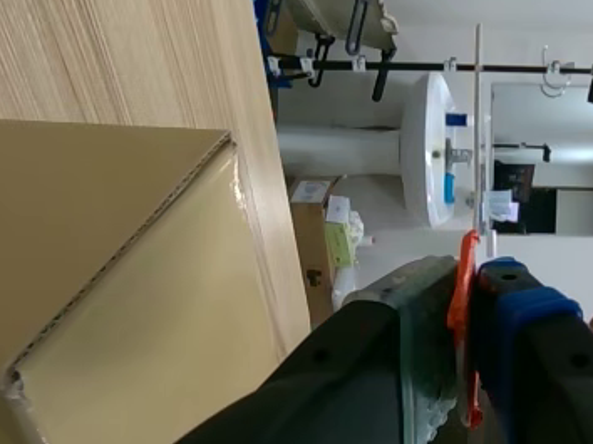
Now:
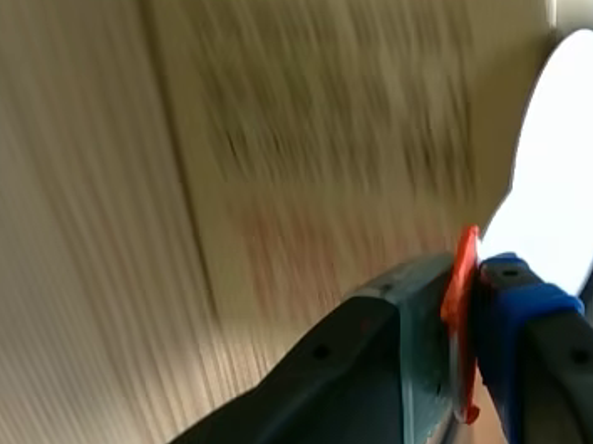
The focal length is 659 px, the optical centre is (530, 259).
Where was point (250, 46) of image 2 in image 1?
out of view
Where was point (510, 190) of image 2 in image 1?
out of view
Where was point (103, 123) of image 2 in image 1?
out of view
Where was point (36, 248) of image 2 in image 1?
out of view
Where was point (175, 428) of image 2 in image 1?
out of view
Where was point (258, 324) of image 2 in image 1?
out of view
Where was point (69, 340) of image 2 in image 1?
out of view
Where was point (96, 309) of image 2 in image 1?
out of view
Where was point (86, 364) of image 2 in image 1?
out of view
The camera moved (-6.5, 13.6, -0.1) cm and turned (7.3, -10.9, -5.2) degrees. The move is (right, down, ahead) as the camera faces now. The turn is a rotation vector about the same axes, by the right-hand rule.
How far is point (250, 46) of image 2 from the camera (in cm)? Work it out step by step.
Match in image 1: out of view, so can't triangulate
Estimated depth ≈ 15.6 cm
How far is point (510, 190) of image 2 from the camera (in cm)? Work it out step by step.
Match in image 1: out of view, so can't triangulate
Estimated depth ≈ 15.3 cm
